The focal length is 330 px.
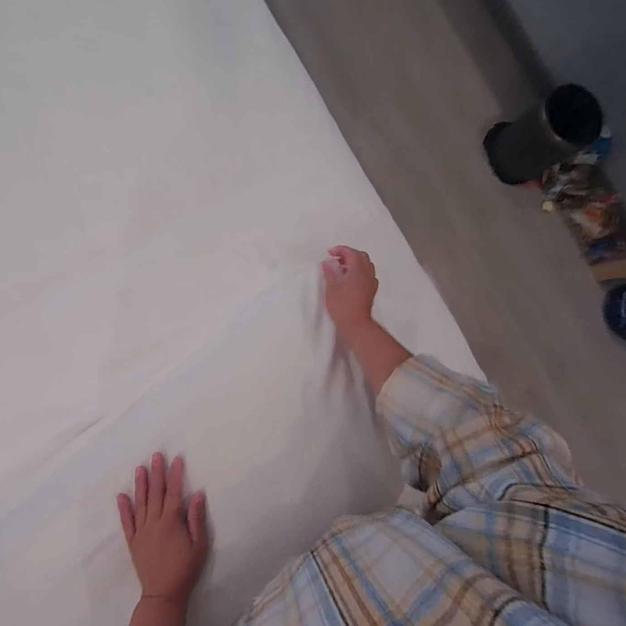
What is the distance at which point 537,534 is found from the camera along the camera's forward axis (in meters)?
0.21

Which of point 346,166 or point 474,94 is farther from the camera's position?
point 474,94

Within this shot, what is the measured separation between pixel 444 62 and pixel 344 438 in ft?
5.40

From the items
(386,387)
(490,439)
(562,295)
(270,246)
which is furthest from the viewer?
(562,295)

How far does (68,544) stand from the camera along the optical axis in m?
0.40

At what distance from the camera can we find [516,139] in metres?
1.22

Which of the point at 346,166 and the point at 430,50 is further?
the point at 430,50

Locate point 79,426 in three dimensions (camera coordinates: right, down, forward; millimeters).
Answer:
(-357, 173, 495)

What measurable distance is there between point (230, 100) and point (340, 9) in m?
1.20

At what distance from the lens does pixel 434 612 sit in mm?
183

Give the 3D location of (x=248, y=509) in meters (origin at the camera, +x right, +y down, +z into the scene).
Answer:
(-0.080, 0.240, 0.405)

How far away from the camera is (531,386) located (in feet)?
4.37

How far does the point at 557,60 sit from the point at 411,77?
52.7cm

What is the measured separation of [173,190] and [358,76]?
1.19m

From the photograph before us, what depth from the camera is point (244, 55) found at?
1.978ft

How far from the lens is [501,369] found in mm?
1370

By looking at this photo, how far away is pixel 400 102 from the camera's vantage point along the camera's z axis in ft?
4.55

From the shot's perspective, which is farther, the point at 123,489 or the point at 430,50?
the point at 430,50

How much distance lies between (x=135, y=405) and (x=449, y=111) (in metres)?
1.58

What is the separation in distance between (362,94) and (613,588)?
5.365ft

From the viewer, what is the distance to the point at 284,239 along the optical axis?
22.20 inches

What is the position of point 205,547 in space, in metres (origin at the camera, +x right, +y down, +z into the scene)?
(-0.124, 0.271, 0.381)

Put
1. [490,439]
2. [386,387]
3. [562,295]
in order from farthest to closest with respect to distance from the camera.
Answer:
1. [562,295]
2. [386,387]
3. [490,439]
